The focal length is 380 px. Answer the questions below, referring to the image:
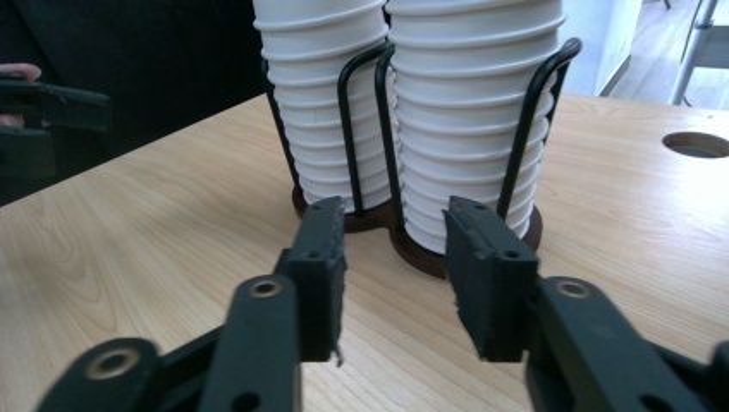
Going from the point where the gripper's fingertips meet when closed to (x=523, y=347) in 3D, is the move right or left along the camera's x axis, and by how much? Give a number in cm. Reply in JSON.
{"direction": "right", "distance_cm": 2.5}

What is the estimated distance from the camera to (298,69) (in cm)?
23.2

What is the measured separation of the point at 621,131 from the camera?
360mm

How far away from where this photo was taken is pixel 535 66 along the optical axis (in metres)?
0.17

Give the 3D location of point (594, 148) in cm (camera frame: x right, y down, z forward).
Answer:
(21.2, -5.2, 34.2)

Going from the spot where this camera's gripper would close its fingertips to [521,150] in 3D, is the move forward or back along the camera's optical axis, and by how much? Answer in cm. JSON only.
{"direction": "forward", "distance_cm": 7.4}

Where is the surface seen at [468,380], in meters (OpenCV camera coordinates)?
(0.053, 0.089, 0.189)

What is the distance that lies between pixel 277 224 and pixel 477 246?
10.07 inches

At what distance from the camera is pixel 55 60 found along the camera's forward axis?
38.23 inches

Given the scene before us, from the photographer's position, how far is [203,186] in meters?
0.39

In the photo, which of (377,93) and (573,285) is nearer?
(573,285)

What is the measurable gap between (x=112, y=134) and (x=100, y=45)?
0.25m

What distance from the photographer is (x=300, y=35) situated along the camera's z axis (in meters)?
0.22

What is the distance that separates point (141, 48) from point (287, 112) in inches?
43.06

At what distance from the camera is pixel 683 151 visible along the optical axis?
32.4cm

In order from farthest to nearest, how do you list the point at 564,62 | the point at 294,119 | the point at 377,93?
the point at 294,119, the point at 377,93, the point at 564,62

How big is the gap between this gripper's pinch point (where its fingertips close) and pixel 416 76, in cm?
10.6

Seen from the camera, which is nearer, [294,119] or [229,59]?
[294,119]

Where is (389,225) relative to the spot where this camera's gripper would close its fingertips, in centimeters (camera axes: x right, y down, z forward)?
(1.1, 0.9, 17.4)

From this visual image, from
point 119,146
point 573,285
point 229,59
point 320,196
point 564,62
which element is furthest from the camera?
point 229,59

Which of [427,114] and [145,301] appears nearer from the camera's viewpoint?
[427,114]

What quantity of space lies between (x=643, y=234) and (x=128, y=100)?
1282mm

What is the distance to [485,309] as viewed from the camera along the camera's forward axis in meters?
0.08

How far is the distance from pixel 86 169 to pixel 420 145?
1226mm

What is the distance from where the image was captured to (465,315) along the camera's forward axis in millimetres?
90

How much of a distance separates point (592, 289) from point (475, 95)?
0.417 ft

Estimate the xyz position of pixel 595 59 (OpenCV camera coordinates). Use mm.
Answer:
(968, -611, 1547)
